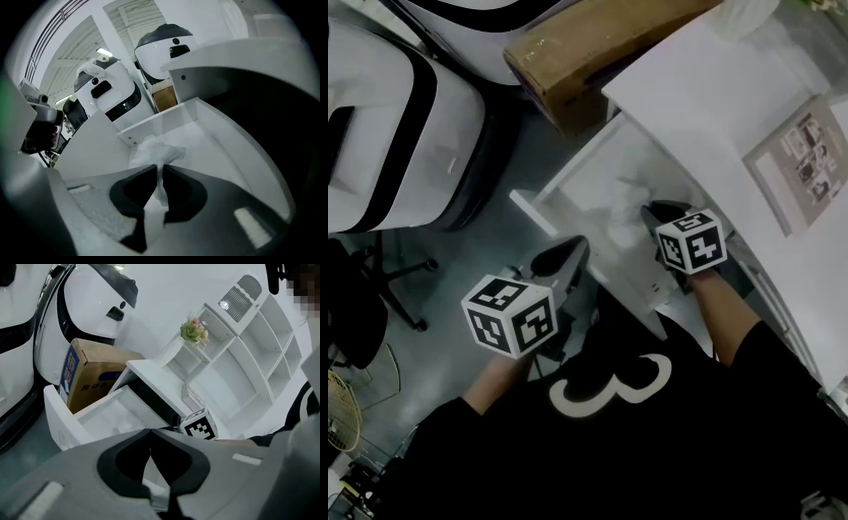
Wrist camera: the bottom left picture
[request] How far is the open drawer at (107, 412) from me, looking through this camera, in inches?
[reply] 13.0 inches, roughly.
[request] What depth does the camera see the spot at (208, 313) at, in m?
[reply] Approximately 0.476 meters.
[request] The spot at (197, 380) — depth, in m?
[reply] It's about 0.865 meters away.
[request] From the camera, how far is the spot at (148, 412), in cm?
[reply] About 41.9 centimeters.
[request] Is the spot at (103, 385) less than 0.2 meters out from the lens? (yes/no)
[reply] No.
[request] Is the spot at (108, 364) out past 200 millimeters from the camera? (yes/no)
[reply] Yes.
